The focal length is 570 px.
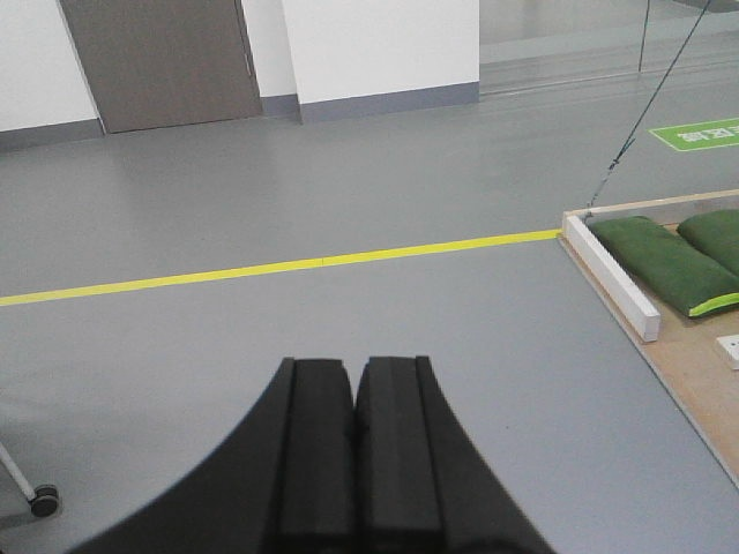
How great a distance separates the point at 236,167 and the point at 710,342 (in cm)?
198.5

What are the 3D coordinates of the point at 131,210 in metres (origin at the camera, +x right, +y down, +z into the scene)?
(-0.926, -0.168, 2.365)

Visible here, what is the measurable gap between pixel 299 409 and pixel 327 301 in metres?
1.544

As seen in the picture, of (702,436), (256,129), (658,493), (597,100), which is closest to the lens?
(658,493)

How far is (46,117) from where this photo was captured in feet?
10.569

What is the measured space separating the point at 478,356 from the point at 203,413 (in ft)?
2.172

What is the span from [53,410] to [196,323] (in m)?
0.407

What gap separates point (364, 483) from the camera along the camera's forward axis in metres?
0.093

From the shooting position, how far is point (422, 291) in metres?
1.637

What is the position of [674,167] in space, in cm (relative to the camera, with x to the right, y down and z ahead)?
(117.1, -30.7, 211.8)

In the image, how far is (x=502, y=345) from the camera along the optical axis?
1.404 meters

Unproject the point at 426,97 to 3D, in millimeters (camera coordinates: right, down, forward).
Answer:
(368, -803, 2989)

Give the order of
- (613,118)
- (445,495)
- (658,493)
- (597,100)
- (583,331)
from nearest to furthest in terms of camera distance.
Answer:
(445,495) → (658,493) → (583,331) → (613,118) → (597,100)

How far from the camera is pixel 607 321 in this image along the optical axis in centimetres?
143.3

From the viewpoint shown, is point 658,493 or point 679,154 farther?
point 679,154

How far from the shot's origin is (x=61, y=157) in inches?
120.03

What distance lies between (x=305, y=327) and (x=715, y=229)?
114.1cm

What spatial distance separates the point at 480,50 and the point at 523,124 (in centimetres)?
58.2

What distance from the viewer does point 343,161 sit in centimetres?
254.3

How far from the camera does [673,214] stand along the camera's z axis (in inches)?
67.44

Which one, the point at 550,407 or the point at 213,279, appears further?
the point at 213,279

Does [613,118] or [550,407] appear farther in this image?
[613,118]

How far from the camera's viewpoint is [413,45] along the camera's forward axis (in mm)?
2860
